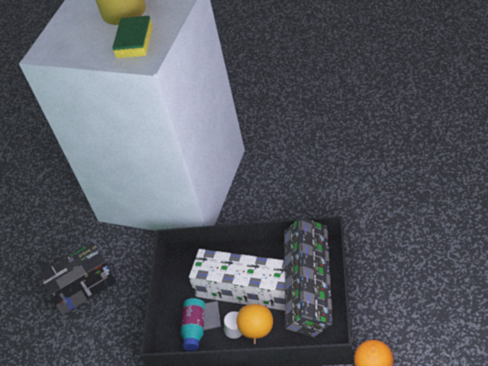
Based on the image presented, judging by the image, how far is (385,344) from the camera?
53.74 inches

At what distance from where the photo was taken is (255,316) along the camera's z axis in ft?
4.54

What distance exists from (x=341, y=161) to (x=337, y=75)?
0.30 metres

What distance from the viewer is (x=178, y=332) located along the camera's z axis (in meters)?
1.50

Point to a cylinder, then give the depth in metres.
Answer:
(231, 325), 1.436 metres

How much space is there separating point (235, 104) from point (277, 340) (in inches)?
27.60

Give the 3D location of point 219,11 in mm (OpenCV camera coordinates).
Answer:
(-74, -514, 2197)

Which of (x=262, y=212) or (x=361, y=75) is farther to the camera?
(x=361, y=75)

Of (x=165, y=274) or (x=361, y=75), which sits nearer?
(x=165, y=274)

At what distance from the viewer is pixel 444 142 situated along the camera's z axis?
172.4 cm

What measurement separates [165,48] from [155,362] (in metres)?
0.60

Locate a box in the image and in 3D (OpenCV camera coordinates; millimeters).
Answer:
[239,278], at (-10, 192, 1473)

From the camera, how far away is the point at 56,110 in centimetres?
144.9

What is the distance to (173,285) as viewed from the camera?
1.58m

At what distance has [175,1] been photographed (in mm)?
1422

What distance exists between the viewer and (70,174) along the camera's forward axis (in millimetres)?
1849

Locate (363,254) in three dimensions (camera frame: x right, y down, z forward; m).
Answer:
(0.253, 0.151, 1.558)

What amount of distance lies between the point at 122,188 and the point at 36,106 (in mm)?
592

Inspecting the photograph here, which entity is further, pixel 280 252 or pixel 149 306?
pixel 280 252
